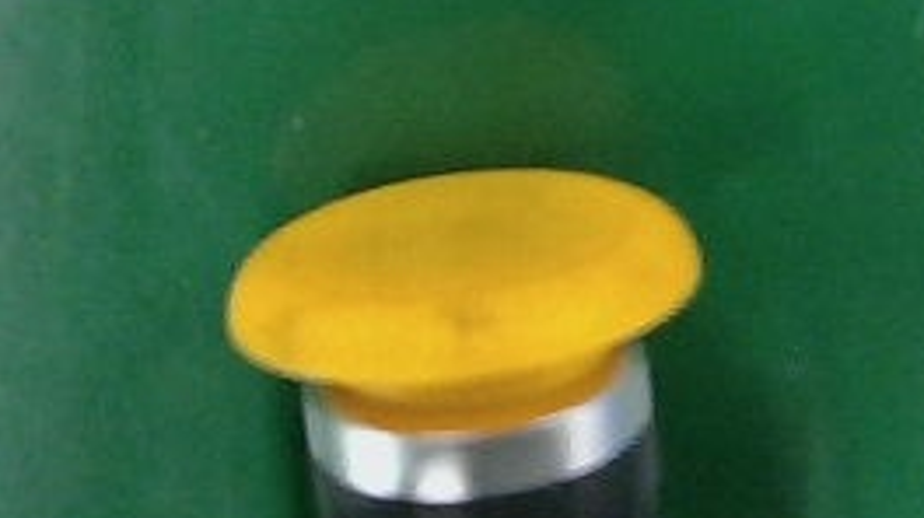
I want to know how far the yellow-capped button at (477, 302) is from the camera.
about 0.139 meters
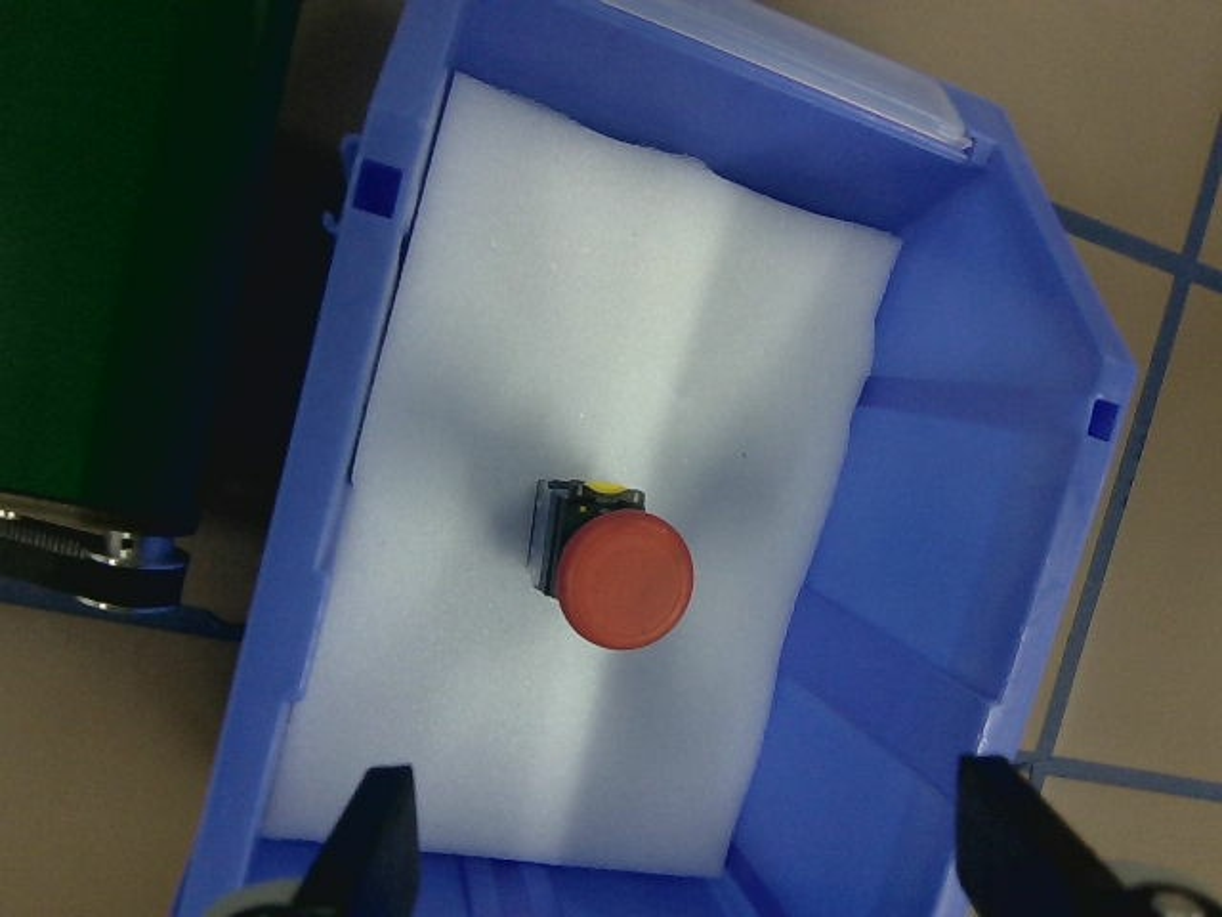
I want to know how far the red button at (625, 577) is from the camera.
about 0.239 meters
